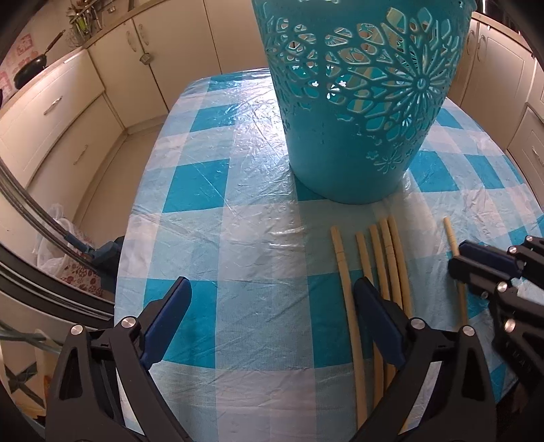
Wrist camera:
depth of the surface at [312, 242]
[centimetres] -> Approximately 13 centimetres.
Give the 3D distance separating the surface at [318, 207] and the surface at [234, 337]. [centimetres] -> About 10 centimetres.
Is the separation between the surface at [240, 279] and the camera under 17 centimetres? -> yes
